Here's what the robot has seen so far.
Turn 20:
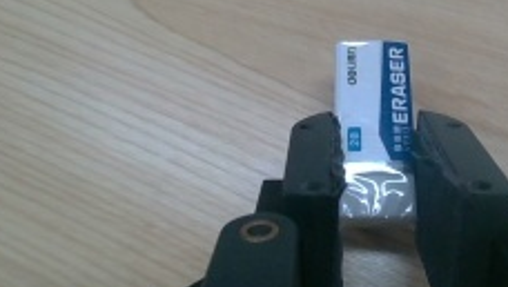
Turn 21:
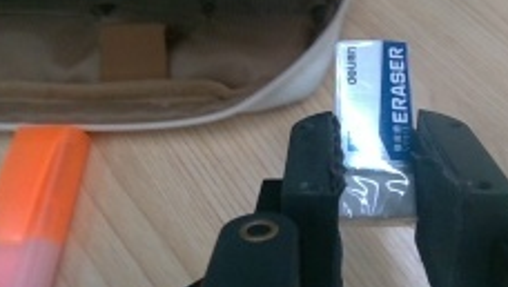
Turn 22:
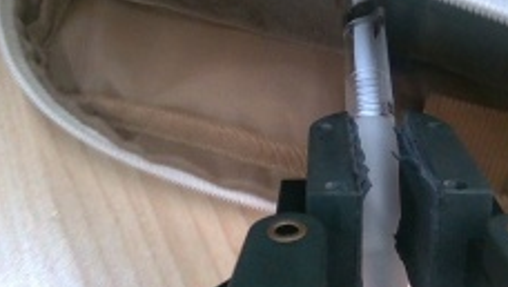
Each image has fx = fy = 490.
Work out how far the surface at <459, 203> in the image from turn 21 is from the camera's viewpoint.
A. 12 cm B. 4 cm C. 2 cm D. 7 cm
D.
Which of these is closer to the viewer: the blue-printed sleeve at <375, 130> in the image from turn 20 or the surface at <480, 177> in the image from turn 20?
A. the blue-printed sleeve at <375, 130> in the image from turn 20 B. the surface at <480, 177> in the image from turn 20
B.
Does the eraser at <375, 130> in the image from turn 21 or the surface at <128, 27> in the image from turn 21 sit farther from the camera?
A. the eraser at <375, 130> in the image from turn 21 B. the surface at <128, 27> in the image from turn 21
B.
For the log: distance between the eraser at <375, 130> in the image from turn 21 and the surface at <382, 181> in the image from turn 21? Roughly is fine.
1 cm
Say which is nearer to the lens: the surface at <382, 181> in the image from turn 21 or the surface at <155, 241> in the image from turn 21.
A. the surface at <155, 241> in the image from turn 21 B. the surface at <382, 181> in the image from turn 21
B.
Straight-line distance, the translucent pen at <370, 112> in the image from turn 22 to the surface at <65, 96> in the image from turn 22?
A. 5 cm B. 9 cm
B.
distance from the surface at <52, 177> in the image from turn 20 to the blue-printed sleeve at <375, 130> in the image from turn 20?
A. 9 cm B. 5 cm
A.
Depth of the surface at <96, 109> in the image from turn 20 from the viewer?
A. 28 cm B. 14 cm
B.
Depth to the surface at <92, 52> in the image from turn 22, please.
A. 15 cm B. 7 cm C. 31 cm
A.
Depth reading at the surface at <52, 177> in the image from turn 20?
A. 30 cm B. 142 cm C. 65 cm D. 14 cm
D.
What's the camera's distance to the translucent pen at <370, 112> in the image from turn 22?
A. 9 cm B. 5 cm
A.
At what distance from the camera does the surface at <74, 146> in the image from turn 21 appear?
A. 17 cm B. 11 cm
A.
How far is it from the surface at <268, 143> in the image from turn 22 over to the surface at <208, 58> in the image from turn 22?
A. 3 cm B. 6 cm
A.
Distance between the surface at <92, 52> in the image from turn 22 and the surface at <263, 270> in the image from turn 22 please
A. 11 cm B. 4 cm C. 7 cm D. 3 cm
A.
